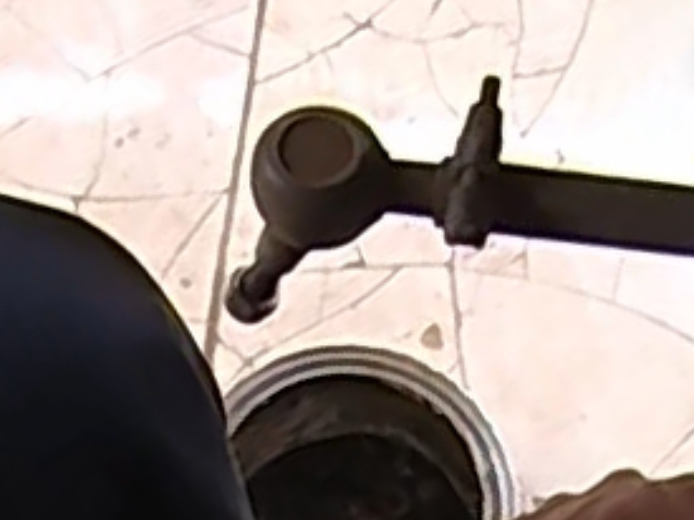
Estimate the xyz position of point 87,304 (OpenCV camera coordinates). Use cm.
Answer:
(-6.5, 1.1, 35.9)

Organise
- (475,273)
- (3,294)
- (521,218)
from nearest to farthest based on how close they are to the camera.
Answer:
1. (3,294)
2. (521,218)
3. (475,273)

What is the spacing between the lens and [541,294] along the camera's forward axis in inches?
33.47

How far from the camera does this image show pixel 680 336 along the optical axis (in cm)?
84.1

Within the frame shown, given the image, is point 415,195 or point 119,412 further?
point 415,195

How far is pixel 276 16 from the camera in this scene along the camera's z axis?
3.082 ft

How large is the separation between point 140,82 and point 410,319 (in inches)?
9.42

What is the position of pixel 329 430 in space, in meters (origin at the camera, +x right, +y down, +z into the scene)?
(-0.010, 0.092, 0.777)

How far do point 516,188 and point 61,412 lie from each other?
6.18 inches

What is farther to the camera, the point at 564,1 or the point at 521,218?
the point at 564,1

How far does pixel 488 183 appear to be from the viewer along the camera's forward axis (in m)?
0.422

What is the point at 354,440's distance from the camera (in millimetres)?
785

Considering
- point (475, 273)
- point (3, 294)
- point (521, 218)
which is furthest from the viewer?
point (475, 273)

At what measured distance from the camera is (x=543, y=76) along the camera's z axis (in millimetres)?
917

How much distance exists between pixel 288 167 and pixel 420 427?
380 mm

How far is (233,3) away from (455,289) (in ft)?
0.816

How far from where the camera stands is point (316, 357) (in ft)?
2.174

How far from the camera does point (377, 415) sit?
0.776 metres

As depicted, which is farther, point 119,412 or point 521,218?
point 521,218

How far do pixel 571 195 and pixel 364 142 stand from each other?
0.064 metres

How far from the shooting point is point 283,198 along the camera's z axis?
1.434 ft

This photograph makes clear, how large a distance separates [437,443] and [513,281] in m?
0.116

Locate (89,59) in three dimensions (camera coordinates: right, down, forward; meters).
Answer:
(-0.166, -0.129, 0.930)
